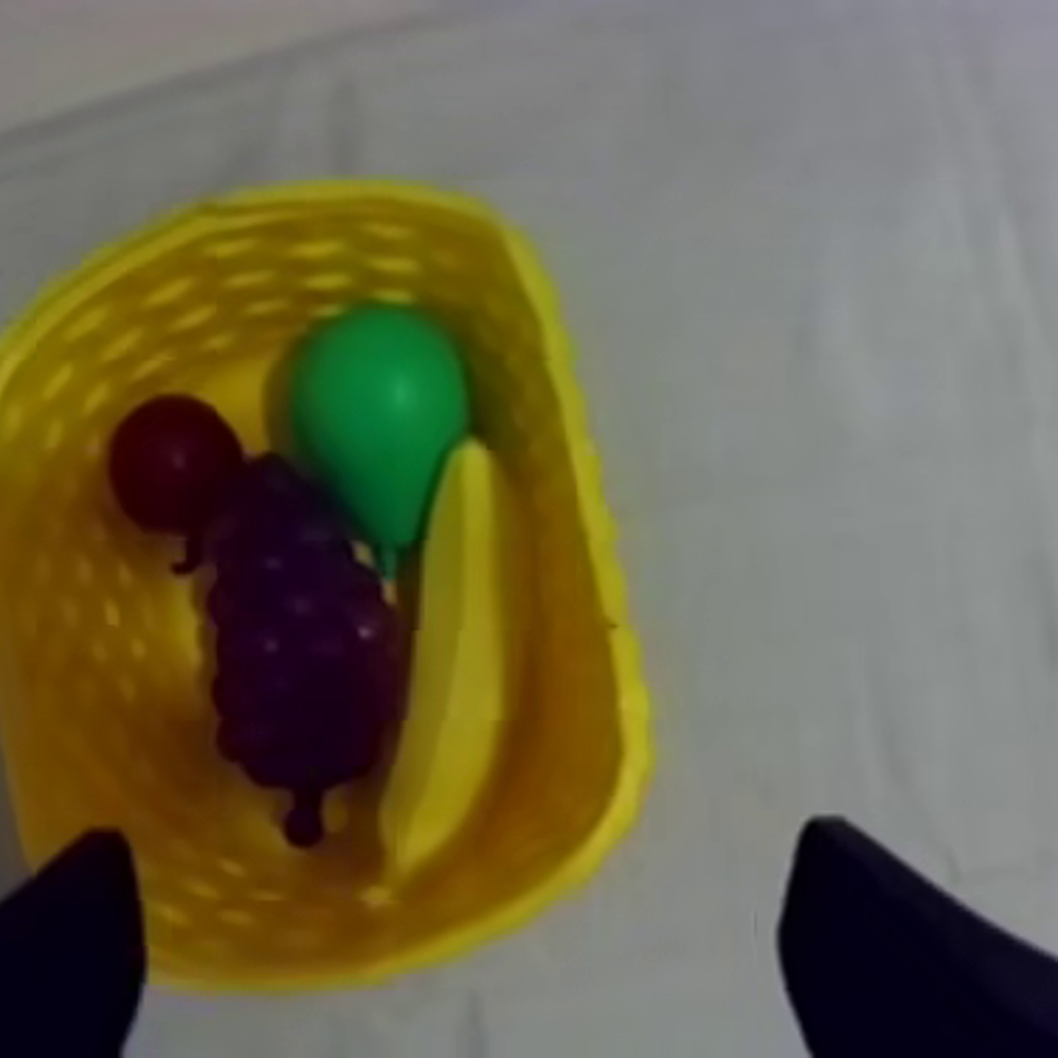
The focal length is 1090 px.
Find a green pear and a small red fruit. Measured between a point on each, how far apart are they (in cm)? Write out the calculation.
Green pear: at (378, 409), depth ≈ 34.9 cm
Small red fruit: at (175, 454), depth ≈ 37.3 cm
Difference in the image plane ≈ 7.3 cm
Depth difference = 37.3 - 34.9 = 2.4 cm
Straight-line distance = sqrt(difference in the image plane^2 + depth difference^2) = sqrt(7.3^2 + 2.4^2) = 7.7 cm
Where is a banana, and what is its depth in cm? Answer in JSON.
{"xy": [454, 662], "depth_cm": 33.1}
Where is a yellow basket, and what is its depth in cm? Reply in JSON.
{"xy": [60, 423], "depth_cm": 35.0}
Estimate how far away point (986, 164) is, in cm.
39.0
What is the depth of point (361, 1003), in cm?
40.6
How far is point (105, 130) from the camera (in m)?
0.46
